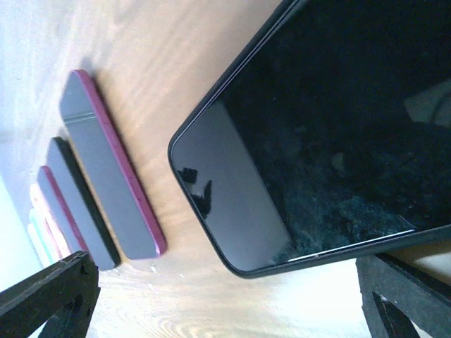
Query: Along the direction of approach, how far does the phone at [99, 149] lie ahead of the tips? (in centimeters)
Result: 12 cm.
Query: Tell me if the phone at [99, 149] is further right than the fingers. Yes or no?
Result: No.
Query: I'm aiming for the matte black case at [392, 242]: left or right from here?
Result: Right.
